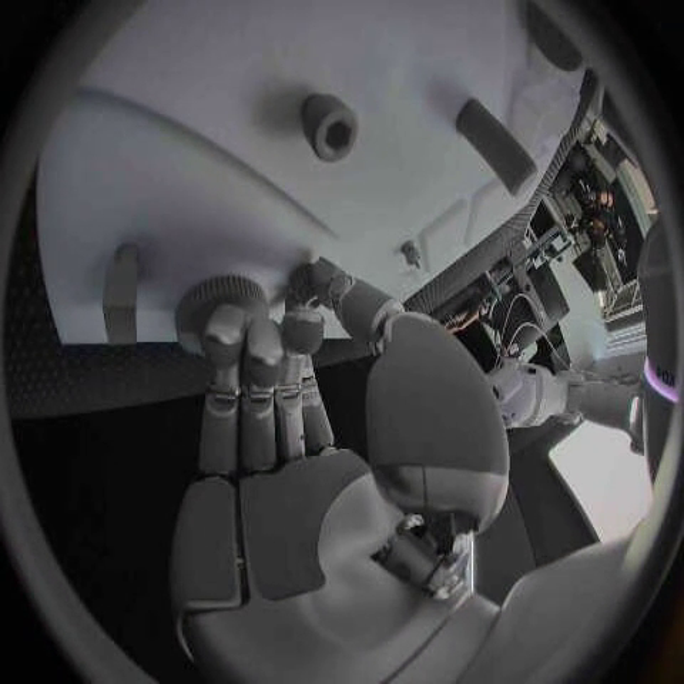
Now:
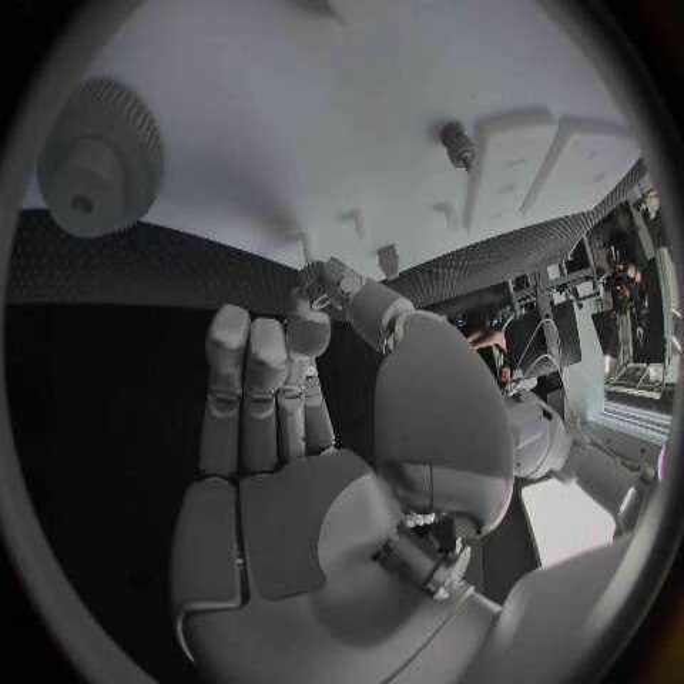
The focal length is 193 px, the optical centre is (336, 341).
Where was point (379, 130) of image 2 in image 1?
[369, 263]
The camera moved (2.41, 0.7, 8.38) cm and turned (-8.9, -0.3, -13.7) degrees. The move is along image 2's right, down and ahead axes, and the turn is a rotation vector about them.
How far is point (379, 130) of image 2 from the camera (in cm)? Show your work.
Match in image 1: (369, 263)
Lens distortion: too large to triangulate
Depth ≈ 6.6 cm
